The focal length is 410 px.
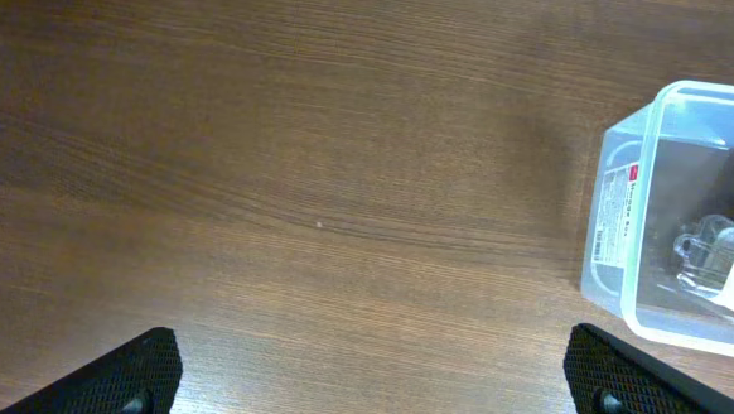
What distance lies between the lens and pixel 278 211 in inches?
15.88

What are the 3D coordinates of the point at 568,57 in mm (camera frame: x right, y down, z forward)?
(196, -145, 390)

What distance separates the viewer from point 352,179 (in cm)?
39.9

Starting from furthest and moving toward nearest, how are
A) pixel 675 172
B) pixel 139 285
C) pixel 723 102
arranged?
pixel 139 285 → pixel 675 172 → pixel 723 102

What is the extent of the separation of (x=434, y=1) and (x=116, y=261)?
0.410 metres

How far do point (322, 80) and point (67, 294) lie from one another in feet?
1.096

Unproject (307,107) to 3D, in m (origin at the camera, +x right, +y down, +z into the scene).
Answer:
(-0.059, -0.098, 0.407)

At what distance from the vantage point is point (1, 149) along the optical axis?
430mm

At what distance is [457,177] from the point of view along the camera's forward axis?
1.285 feet

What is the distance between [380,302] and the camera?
39.1 cm

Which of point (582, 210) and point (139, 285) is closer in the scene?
point (582, 210)

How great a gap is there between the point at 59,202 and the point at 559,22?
0.533 m

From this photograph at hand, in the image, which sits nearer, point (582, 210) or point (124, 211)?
point (582, 210)

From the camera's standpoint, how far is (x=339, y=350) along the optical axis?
1.284 ft

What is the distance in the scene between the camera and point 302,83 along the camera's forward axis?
409mm

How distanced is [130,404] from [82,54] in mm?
474

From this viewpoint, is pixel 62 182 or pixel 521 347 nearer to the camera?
pixel 521 347

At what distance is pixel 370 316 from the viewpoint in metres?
0.391

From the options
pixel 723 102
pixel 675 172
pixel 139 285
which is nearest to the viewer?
pixel 723 102

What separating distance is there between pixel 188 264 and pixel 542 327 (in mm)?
346

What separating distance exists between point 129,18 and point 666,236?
0.575m

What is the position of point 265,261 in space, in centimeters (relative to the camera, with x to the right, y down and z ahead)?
(-9.8, 5.3, 40.1)

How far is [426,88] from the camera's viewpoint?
399 millimetres
